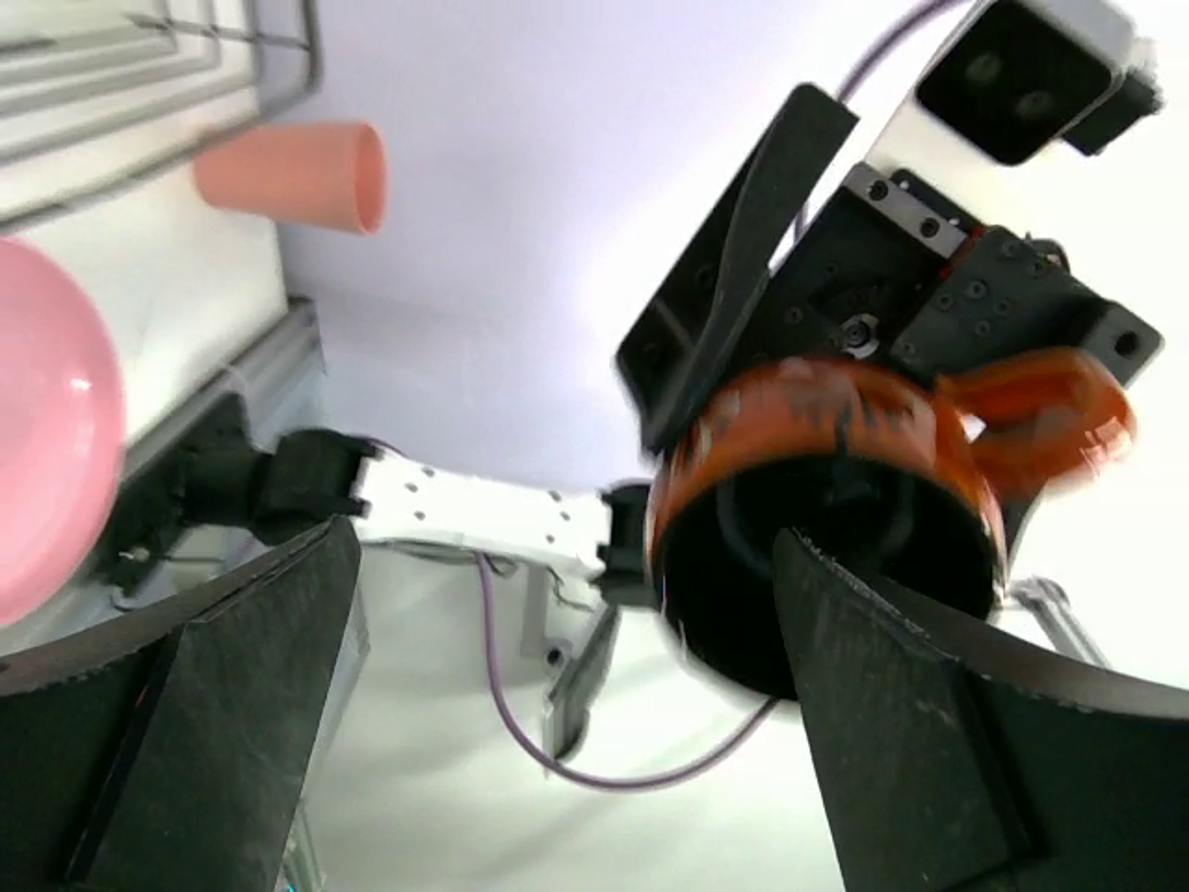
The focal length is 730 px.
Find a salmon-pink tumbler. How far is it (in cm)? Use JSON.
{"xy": [316, 175], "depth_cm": 54.3}
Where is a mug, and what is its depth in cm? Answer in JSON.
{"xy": [857, 456], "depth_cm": 14.0}
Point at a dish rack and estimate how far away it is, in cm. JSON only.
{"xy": [93, 69], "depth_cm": 43.7}
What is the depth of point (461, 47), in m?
0.65
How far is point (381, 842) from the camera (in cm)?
144.9
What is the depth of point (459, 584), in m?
1.08
